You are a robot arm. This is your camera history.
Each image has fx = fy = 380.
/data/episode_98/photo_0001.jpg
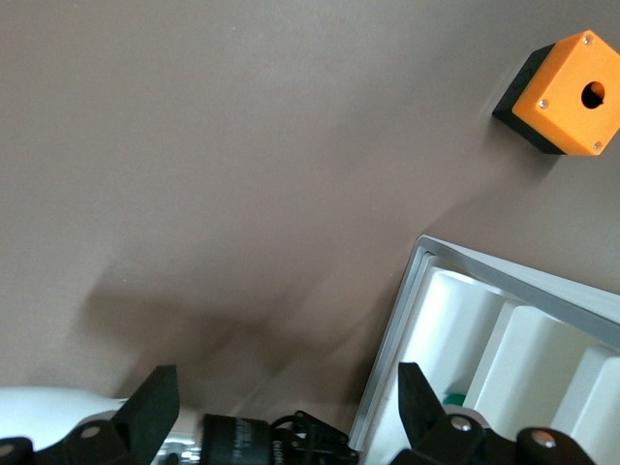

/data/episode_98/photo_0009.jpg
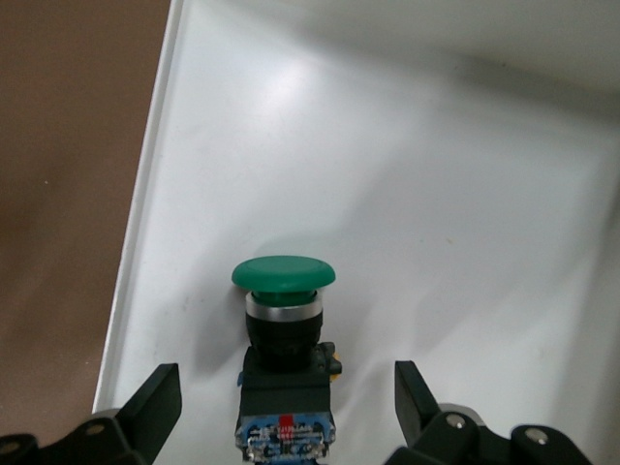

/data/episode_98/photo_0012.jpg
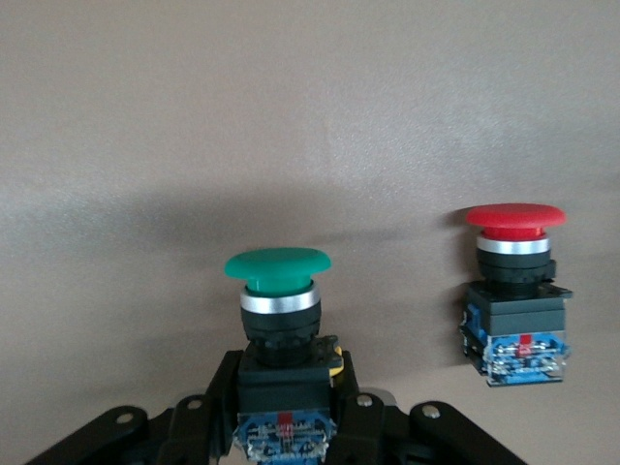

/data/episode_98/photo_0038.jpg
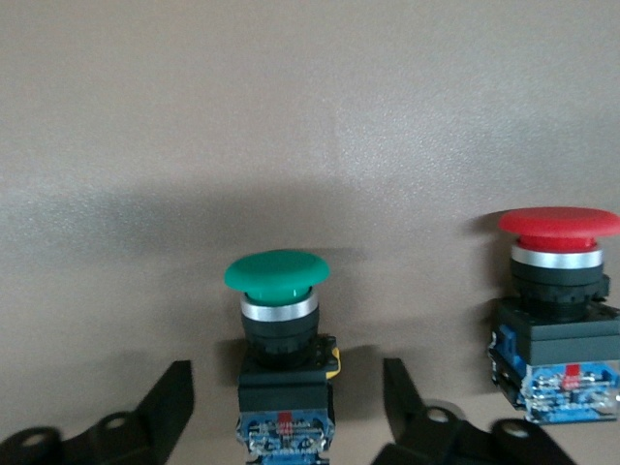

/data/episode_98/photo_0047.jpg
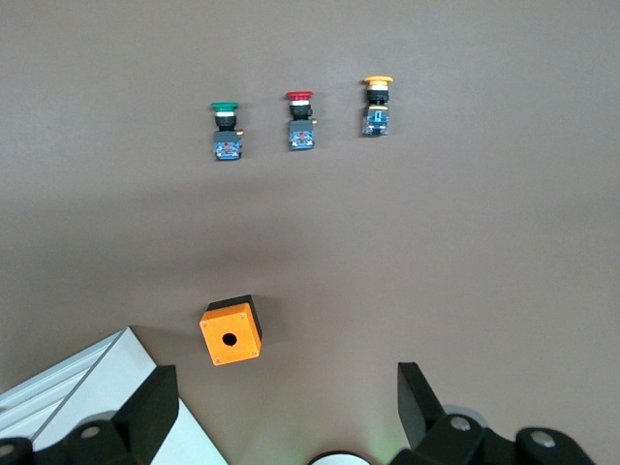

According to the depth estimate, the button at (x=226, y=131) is five hundred fifteen millimetres from the camera.
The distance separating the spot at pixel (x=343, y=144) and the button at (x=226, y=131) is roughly one hundred sixty-eight millimetres.
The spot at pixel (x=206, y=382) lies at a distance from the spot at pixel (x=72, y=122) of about four hundred sixty-one millimetres.
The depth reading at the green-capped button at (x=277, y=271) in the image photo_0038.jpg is one hundred thirty-four millimetres.
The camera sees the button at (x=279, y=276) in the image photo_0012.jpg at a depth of one hundred twenty-eight millimetres.
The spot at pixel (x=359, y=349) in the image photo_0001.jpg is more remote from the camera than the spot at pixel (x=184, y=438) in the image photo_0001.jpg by one hundred twenty-six millimetres.
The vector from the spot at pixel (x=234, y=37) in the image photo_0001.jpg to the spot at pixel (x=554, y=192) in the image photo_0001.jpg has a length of three hundred fifty-four millimetres.
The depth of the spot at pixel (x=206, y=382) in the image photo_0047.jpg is six hundred forty-seven millimetres.
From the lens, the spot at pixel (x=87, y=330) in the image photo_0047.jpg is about six hundred fifteen millimetres away.
